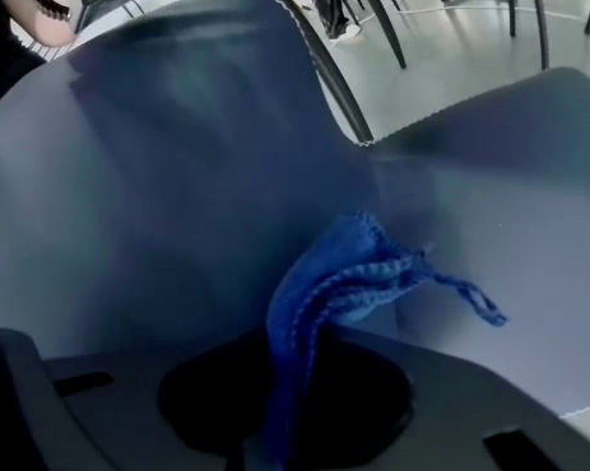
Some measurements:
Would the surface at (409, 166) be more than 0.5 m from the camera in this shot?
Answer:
no
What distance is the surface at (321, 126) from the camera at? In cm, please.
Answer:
20.1
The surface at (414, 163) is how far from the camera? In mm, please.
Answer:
217
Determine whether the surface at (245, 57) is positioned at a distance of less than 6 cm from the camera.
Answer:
no
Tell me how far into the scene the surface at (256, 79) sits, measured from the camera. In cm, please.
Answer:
14.6
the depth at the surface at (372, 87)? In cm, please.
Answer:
80.7
